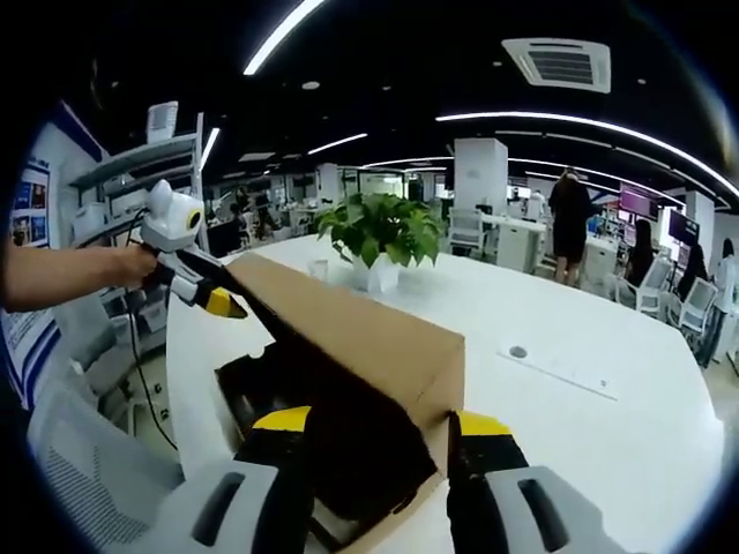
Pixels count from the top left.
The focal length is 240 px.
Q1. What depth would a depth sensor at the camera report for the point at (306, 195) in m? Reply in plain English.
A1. I'd say 6.11 m.

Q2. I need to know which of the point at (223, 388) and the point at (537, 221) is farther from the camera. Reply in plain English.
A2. The point at (537, 221) is the more distant one.

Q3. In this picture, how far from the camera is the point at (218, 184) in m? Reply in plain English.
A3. It's 4.95 m away.

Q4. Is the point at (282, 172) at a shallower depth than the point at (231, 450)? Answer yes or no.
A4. no

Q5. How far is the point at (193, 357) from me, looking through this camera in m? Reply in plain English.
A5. About 0.44 m.

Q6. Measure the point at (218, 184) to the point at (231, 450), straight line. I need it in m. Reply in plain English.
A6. That's roughly 7.01 m.

